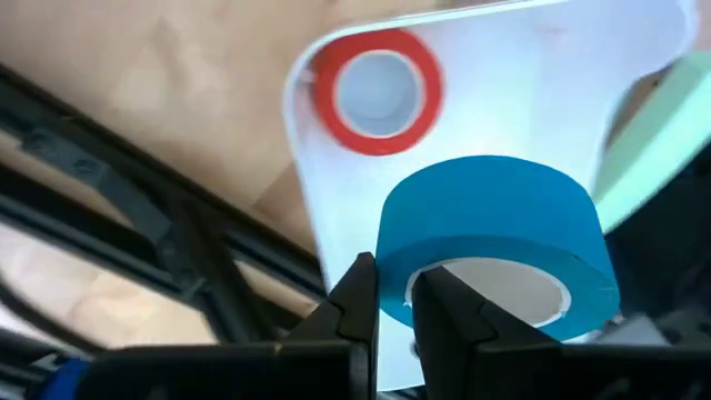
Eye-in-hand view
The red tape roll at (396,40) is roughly 66 mm across.
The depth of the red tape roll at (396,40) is 177 mm.
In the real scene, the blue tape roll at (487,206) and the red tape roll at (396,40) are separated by 125 mm, point to point.
